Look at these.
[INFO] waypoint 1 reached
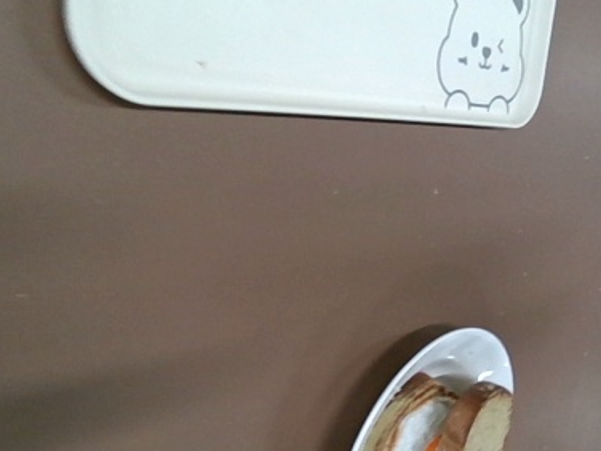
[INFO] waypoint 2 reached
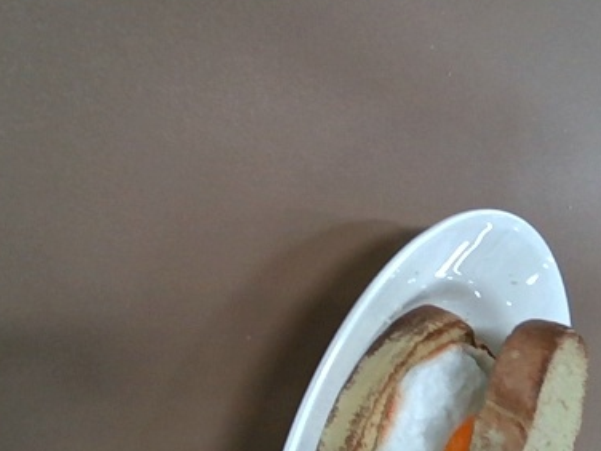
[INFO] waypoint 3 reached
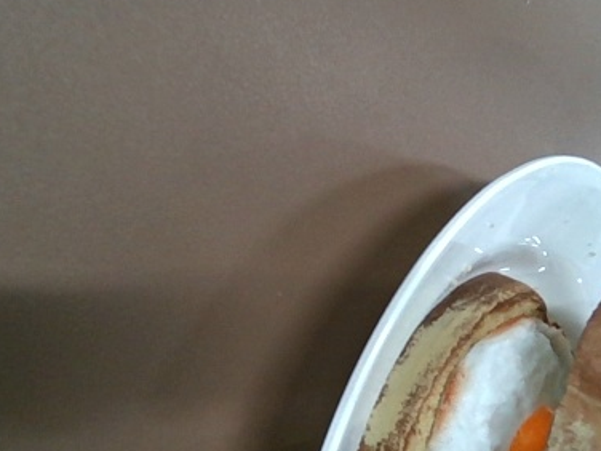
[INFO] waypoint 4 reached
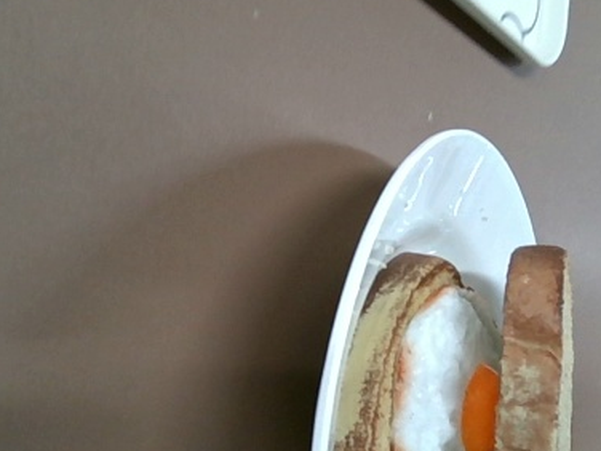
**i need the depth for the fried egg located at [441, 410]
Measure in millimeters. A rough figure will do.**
197

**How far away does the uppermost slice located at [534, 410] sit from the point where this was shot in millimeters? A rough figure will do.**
177

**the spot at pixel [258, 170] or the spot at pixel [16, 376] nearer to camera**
spot at pixel [16, 376]

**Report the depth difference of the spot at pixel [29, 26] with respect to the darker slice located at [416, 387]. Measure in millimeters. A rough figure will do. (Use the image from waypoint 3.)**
-60

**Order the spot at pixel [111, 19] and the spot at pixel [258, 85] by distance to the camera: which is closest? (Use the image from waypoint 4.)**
spot at pixel [111, 19]

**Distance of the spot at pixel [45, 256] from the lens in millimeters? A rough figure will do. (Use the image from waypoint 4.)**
155

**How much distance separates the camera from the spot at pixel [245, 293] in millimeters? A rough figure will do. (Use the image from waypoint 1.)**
353

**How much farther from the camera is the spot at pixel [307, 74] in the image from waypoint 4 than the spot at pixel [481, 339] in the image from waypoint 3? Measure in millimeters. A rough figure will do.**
31

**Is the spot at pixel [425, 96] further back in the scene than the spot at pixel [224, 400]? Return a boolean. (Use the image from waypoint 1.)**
True

